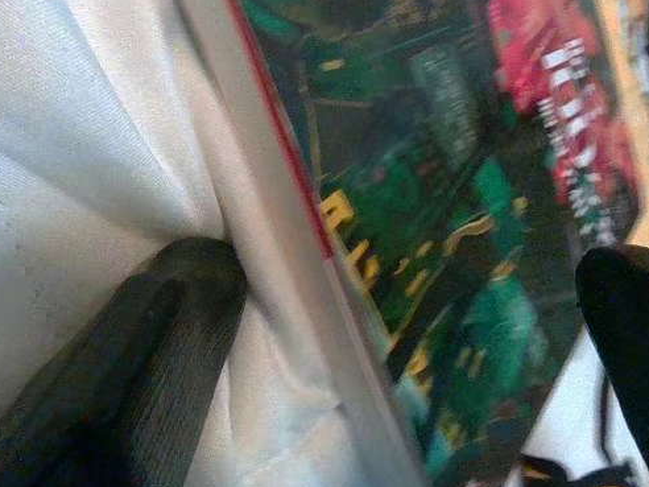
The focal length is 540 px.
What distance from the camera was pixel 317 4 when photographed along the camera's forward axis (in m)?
0.089

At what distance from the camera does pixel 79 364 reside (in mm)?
64

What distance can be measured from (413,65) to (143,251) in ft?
0.209

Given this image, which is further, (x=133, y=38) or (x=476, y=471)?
(x=476, y=471)

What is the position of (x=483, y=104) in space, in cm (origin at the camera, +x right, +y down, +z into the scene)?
(3.9, -3.4, 12.7)

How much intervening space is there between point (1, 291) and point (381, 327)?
0.057m

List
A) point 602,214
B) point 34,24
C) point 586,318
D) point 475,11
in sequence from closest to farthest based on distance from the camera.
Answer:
1. point 34,24
2. point 586,318
3. point 475,11
4. point 602,214

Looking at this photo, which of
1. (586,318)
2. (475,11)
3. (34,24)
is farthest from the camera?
(475,11)

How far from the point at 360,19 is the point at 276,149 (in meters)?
0.032

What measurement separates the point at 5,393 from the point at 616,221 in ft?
0.615

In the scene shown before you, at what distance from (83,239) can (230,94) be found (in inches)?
1.24

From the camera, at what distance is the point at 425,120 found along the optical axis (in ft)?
0.354

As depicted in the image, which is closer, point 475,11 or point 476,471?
point 476,471

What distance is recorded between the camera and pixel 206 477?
90 mm

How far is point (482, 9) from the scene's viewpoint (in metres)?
0.133

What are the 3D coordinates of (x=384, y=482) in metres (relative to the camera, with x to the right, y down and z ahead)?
(0.012, 0.045, 0.103)

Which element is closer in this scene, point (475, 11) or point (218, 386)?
point (218, 386)

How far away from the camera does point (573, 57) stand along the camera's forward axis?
0.178 m

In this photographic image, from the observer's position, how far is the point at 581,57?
0.602 feet

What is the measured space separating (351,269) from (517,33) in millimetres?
99

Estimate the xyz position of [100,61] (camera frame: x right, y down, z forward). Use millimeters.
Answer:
(-32, -26, 78)

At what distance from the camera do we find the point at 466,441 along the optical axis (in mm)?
106

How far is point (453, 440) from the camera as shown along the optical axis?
0.104 meters
